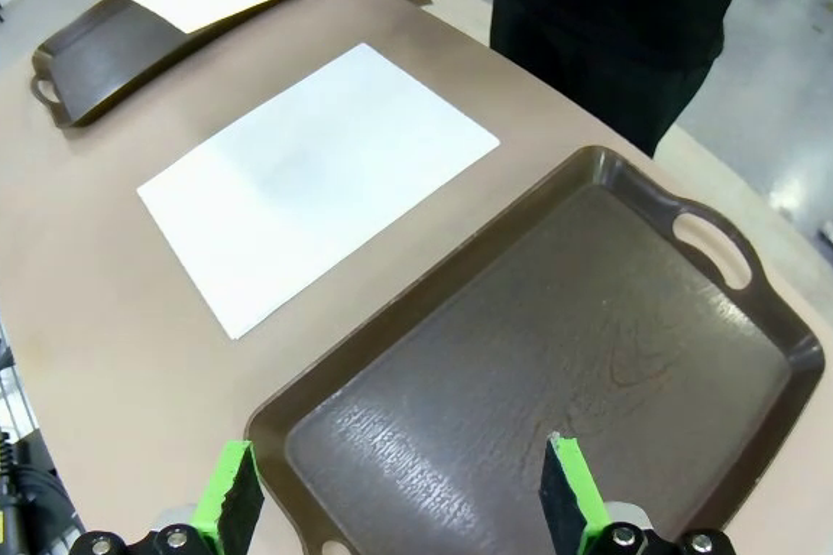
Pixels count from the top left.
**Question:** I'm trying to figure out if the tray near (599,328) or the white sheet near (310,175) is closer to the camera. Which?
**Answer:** Closer: the tray

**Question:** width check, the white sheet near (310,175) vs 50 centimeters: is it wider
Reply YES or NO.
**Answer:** NO

